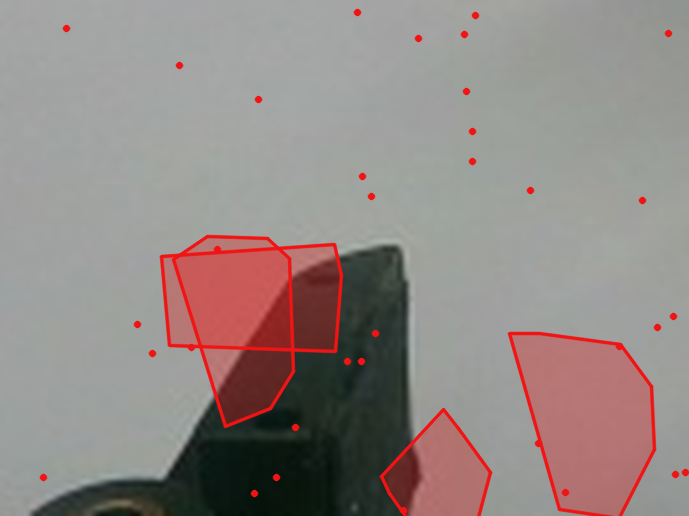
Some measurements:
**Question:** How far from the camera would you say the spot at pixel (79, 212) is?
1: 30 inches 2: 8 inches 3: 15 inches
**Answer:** 2

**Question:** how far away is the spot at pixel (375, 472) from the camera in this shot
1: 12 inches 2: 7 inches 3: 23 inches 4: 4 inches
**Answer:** 4

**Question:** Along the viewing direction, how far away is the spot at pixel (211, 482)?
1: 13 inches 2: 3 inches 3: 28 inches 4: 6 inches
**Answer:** 2

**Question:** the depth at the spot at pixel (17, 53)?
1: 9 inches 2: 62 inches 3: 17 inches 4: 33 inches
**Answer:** 1

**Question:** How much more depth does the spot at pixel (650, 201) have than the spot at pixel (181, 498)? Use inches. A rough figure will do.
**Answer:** 5 inches.

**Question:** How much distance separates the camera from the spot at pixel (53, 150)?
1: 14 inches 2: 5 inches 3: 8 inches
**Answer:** 3

